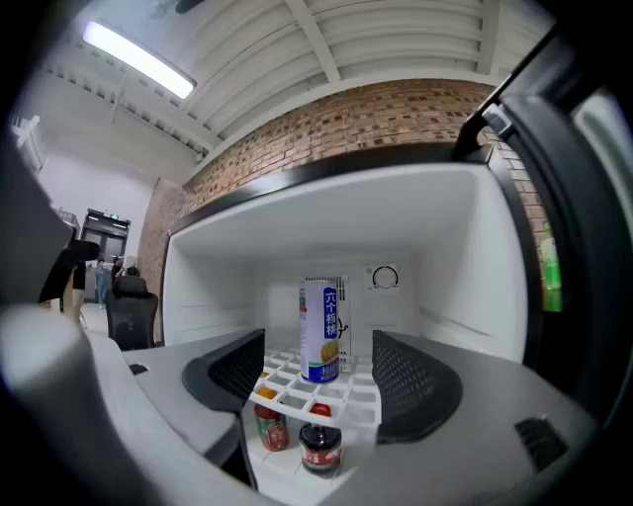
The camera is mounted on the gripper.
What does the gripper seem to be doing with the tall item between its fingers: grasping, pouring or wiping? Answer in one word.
Grasping
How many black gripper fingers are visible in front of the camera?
Two fingers
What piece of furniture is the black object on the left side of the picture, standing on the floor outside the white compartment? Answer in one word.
Chair
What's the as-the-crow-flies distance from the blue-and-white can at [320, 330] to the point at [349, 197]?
14.5 cm.
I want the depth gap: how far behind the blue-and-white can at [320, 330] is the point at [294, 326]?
13.6 cm.
